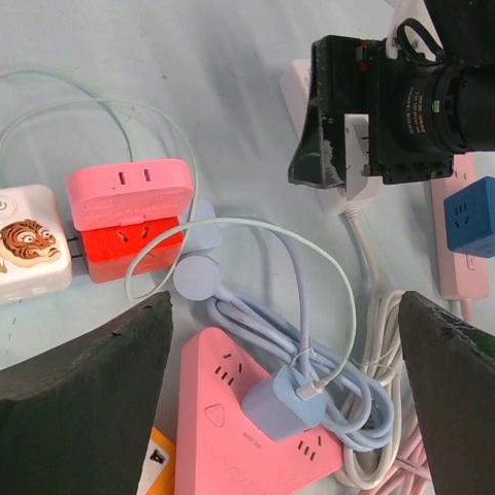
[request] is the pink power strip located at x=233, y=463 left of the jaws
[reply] Yes.
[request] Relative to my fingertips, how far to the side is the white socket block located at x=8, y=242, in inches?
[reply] 6.2 to the left
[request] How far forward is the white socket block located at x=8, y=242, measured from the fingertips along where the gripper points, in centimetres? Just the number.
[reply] 8.2
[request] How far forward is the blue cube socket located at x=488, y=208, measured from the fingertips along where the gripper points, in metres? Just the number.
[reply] 0.212
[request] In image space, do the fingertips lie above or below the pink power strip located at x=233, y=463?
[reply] Above.
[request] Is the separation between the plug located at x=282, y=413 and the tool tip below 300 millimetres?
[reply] Yes.
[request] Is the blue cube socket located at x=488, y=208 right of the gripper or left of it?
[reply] right
